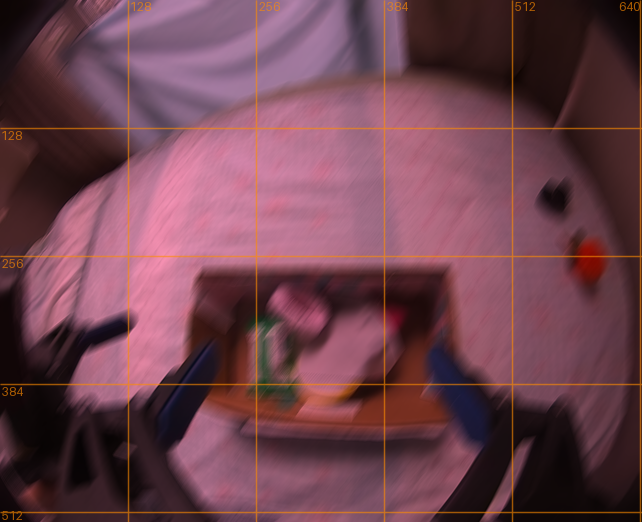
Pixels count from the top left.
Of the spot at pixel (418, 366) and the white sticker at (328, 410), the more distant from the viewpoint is the spot at pixel (418, 366).
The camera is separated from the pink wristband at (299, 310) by 29.9 centimeters.
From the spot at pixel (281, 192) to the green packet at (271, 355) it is 28.5 centimeters.
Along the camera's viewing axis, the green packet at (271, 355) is 30.1 centimeters out.
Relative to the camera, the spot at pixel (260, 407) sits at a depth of 25.3 centimeters.
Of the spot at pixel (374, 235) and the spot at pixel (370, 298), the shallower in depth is the spot at pixel (370, 298).
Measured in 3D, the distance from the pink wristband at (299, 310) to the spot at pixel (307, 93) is 55.8 centimeters.
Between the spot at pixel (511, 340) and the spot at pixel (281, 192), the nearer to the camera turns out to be the spot at pixel (511, 340).
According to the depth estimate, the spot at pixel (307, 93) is 51.1 centimeters from the camera.
